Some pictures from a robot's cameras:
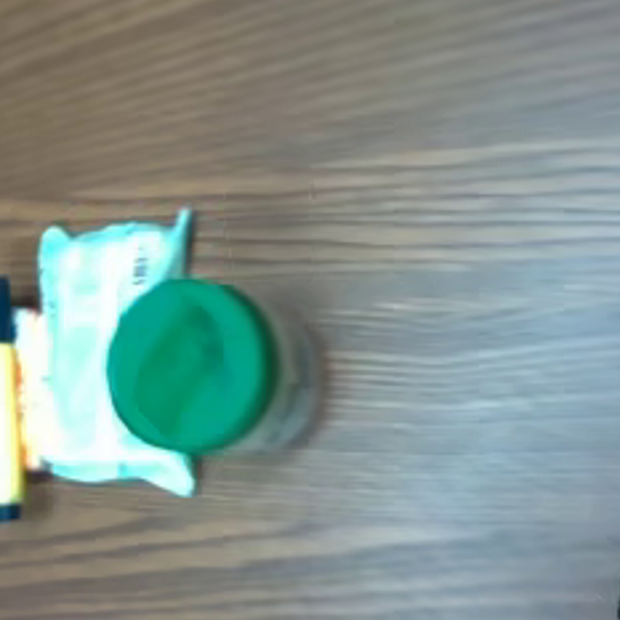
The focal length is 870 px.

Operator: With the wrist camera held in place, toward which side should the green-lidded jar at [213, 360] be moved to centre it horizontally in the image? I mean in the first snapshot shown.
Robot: right
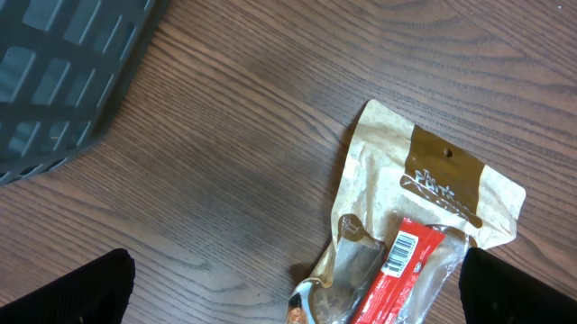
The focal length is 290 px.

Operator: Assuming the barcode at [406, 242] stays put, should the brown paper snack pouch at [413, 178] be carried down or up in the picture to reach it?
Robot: down
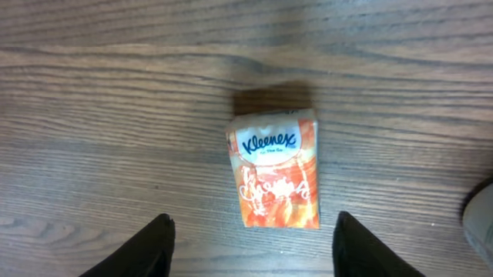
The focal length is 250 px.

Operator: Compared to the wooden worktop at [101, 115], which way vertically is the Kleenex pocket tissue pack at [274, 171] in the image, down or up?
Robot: down
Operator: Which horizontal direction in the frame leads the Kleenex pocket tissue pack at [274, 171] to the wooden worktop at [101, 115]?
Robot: left
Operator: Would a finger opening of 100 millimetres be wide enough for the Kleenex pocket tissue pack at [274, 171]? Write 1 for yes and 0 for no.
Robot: 1
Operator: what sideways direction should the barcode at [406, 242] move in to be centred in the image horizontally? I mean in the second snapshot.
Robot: left
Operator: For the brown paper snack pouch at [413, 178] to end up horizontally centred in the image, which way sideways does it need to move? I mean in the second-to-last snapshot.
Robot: left
